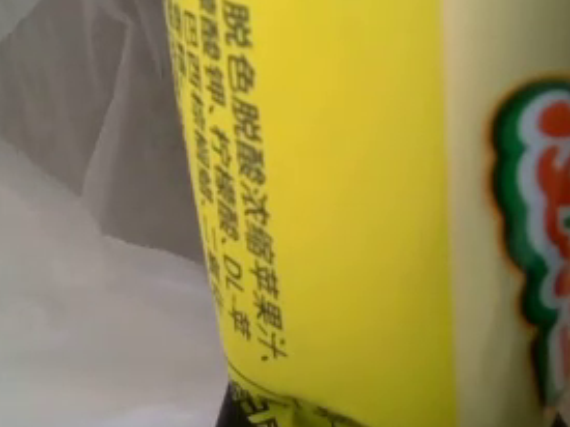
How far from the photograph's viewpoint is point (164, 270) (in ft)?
0.648

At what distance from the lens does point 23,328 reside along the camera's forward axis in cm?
15.5

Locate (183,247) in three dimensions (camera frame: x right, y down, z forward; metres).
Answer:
(-0.031, 0.010, 0.207)

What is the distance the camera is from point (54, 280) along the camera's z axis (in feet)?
0.537

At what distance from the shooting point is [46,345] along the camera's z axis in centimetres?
15.7

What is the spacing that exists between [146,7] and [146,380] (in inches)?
4.07

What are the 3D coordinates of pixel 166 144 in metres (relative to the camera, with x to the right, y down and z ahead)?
(-0.035, -0.021, 0.202)

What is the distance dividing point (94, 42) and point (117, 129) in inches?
0.99

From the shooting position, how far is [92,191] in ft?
0.658

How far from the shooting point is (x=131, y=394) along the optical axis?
0.539 feet

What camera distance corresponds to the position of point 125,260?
0.189 m

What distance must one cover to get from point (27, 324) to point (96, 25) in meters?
0.087

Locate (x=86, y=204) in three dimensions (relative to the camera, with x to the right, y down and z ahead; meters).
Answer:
(-0.058, -0.003, 0.198)

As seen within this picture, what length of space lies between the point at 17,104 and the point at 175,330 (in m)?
0.078

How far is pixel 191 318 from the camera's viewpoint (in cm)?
18.8

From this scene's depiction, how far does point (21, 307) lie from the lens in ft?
0.512

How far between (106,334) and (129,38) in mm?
84

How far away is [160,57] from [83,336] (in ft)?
0.275
